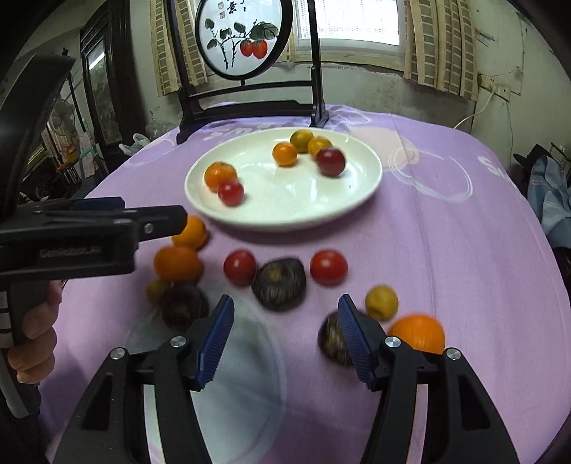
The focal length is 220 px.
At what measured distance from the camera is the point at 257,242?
0.722 feet

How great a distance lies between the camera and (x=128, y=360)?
0.058 metres

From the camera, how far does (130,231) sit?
68 millimetres

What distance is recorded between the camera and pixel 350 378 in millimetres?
128

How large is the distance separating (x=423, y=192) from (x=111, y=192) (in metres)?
0.554

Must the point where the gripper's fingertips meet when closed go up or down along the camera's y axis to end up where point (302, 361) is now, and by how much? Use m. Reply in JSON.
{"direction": "down", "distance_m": 0.048}

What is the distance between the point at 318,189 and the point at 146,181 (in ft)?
1.053

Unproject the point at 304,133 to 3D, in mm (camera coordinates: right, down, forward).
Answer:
(28, -174, 316)

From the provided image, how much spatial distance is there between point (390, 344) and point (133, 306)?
0.225 metres

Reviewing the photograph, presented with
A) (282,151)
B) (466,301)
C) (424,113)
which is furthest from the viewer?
(424,113)

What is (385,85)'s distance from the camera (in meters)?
0.740

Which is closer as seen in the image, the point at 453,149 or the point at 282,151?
the point at 282,151

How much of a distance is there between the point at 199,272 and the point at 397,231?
207 mm

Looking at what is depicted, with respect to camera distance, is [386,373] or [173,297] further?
[173,297]

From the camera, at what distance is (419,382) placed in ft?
0.201

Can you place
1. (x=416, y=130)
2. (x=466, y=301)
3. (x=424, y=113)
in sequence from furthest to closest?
1. (x=424, y=113)
2. (x=416, y=130)
3. (x=466, y=301)

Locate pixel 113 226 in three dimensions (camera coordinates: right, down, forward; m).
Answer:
(-0.067, -0.006, 0.065)

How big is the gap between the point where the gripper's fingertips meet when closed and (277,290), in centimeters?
3.4

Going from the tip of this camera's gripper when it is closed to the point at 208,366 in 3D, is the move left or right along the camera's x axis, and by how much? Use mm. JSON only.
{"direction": "left", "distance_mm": 31}

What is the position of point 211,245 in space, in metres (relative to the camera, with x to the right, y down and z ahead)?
(-0.080, 0.002, 0.224)

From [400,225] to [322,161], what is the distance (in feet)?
0.407

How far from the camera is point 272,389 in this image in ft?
0.422

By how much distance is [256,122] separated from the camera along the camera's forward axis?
0.470 metres

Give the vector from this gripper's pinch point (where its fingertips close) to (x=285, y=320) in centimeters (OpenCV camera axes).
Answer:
(-0.2, 2.3, 3.5)

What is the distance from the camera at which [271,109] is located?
1.419 ft

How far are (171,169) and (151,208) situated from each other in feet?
1.060

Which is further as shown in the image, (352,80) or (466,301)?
(352,80)
